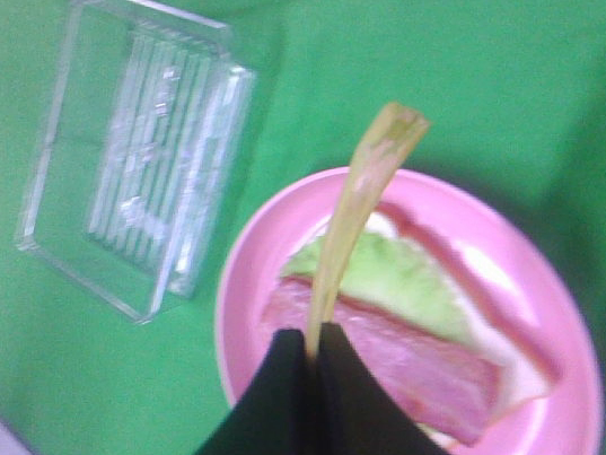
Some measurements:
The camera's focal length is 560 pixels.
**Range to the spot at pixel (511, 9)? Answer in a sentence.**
The spot at pixel (511, 9) lies at roughly 28.5cm from the camera.

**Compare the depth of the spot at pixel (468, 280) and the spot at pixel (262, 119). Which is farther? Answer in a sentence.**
Depth comparison of the spot at pixel (468, 280) and the spot at pixel (262, 119): the farther is the spot at pixel (262, 119).

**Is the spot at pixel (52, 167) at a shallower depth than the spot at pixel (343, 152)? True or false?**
False

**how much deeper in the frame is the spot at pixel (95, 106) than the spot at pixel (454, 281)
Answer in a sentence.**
Along the optical axis, the spot at pixel (95, 106) is offset behind the spot at pixel (454, 281) by 13.6cm.

